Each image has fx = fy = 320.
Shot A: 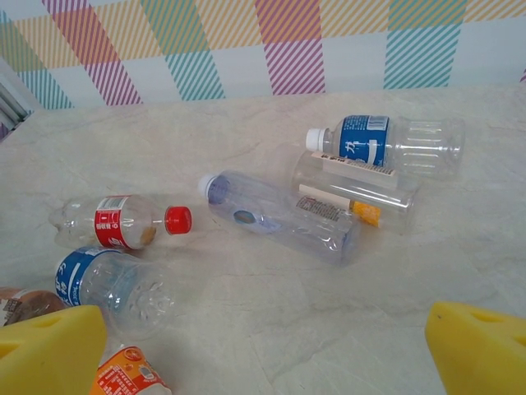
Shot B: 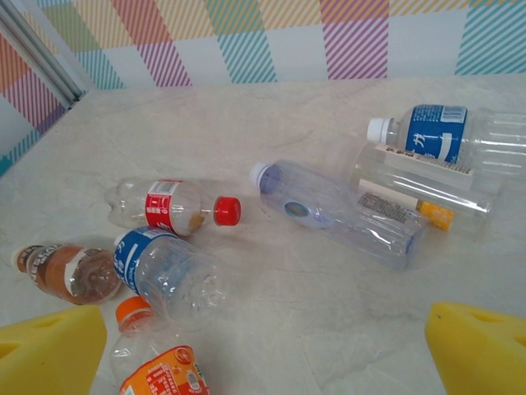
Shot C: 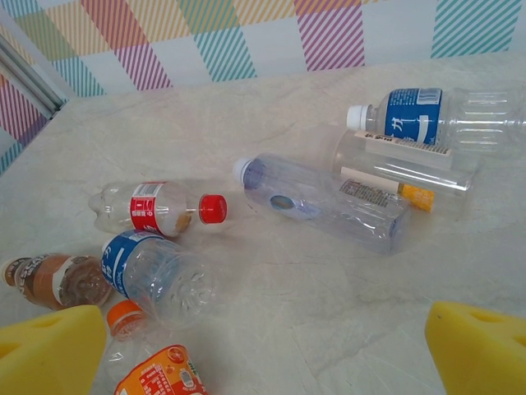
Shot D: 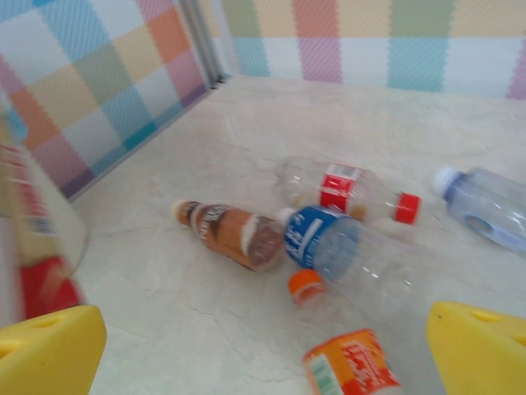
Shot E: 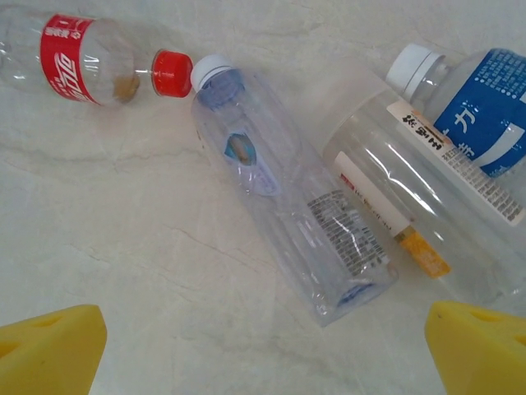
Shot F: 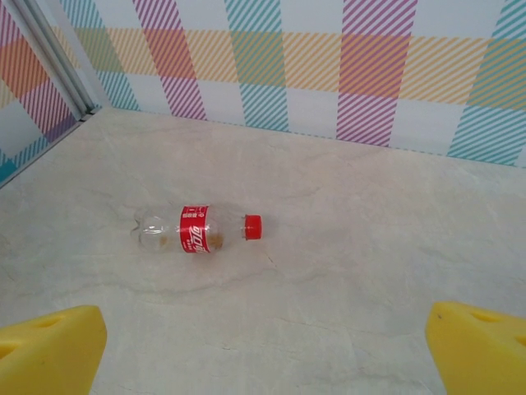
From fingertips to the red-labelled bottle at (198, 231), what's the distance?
about 29.4cm

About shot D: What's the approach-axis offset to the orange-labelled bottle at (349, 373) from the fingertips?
about 7.2cm

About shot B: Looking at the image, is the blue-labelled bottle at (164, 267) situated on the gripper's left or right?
left

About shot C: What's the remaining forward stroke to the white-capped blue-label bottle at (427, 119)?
about 23.1cm

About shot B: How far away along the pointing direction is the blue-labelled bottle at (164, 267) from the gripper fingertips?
about 14.7cm

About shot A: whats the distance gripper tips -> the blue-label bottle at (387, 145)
about 28.4cm

